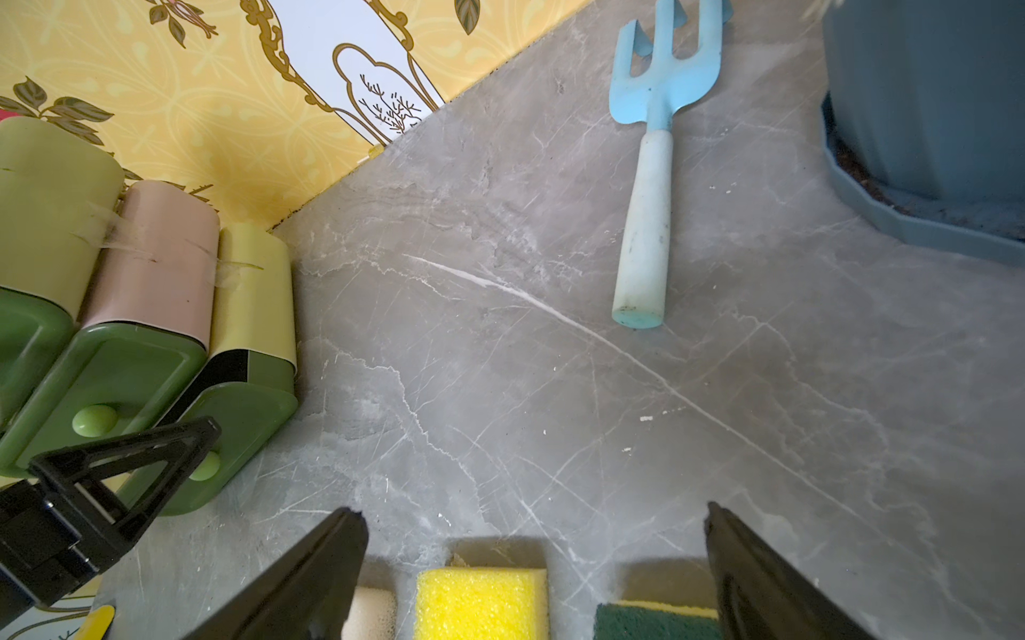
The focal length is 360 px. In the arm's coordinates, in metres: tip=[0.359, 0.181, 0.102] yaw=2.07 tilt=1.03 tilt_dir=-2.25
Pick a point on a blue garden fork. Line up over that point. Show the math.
Blue garden fork: at (649, 183)
Spot straight below the gripper: (635, 520)
Offset right in the image ~ 0.036 m
Offset up in the image ~ 0.154 m
Image right, in the arm's axes = (cos(yaw), sin(yaw)) = (cos(2.07), sin(2.07)) = (-0.479, 0.878)
Image up, in the arm's axes = (-sin(yaw), cos(yaw)) = (-0.878, -0.479)
Move = offset right * image right + offset up * image up = 0.036 * (-0.479, 0.878) + 0.154 * (-0.878, -0.479) = (-0.152, -0.042) m
Goal = tip + move = (0.359, 0.181) + (-0.152, -0.042) = (0.207, 0.139) m
Length of the move = sqrt((-0.152)**2 + (-0.042)**2) = 0.158 m
Lined up before the move (within 0.02 m)? 0.158 >= 0.02, so no
